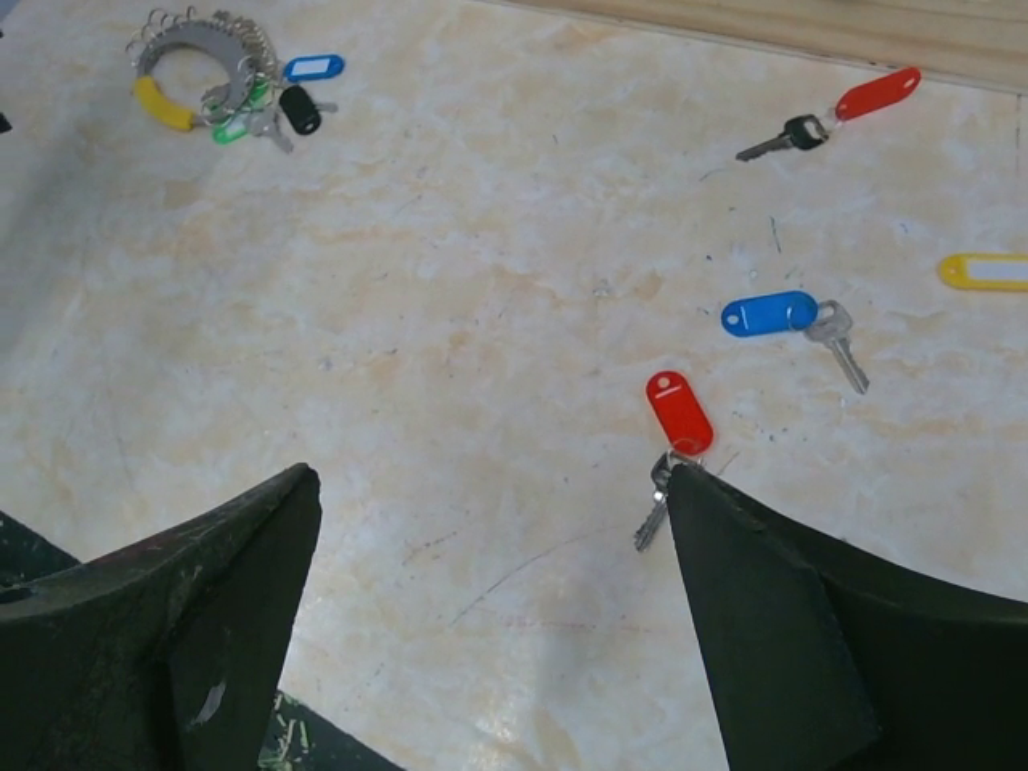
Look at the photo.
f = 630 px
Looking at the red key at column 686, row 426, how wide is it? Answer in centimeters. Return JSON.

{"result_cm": 2.1}

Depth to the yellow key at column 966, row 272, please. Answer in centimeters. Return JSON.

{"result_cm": 32.1}

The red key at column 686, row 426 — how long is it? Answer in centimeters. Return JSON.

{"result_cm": 4.8}

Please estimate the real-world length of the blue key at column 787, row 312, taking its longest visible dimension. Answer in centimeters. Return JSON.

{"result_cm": 4.8}

